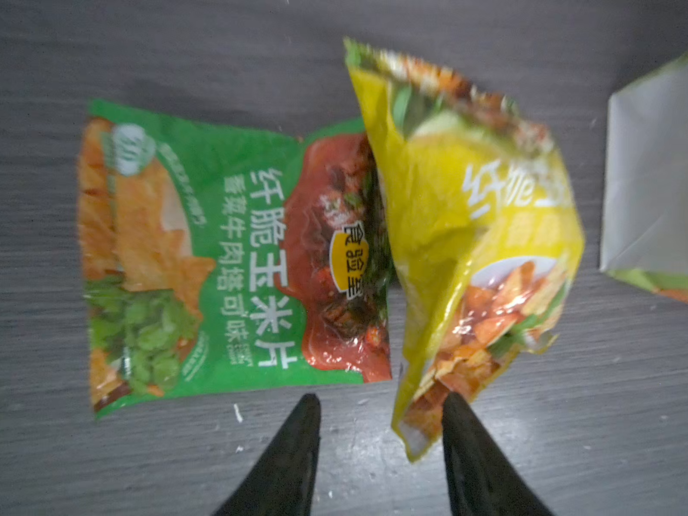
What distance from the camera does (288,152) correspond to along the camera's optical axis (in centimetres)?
14.0

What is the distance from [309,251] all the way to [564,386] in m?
0.179

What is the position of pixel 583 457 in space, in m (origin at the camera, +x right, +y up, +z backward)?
(0.154, -0.120, -0.173)

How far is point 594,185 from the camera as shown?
16.8 centimetres

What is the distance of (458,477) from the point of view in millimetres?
79

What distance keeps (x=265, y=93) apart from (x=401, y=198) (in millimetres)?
111

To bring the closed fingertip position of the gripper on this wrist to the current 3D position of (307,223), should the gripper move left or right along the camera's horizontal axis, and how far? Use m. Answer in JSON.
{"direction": "left", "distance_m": 0.026}

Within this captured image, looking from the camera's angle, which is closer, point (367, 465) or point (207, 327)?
point (207, 327)

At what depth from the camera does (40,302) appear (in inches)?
6.35

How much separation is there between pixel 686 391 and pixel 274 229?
286mm

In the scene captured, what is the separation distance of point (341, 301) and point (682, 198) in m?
0.176

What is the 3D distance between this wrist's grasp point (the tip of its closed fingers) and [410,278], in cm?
4.3

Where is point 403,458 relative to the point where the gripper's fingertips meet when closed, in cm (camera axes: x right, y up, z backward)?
(2.4, -6.2, -7.4)

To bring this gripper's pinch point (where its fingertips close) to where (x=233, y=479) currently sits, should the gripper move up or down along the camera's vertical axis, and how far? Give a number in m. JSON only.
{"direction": "down", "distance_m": 0.063}

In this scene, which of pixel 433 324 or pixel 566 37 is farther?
pixel 566 37

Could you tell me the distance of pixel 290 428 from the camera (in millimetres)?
79

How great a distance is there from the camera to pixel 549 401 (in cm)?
17.1

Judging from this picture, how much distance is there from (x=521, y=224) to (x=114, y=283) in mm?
174

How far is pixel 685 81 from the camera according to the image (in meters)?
0.118

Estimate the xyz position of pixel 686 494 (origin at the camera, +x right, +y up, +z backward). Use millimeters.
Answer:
(234, -152, -175)

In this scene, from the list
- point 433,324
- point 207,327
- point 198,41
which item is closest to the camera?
point 433,324

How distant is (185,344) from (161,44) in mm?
144

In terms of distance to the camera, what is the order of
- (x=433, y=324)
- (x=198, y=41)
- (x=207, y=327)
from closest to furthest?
(x=433, y=324) → (x=207, y=327) → (x=198, y=41)

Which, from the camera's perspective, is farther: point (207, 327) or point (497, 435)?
point (497, 435)

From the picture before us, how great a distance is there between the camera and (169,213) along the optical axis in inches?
5.13

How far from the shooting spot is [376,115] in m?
0.096

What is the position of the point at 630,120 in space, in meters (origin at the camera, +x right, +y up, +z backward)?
(0.173, 0.078, -0.151)
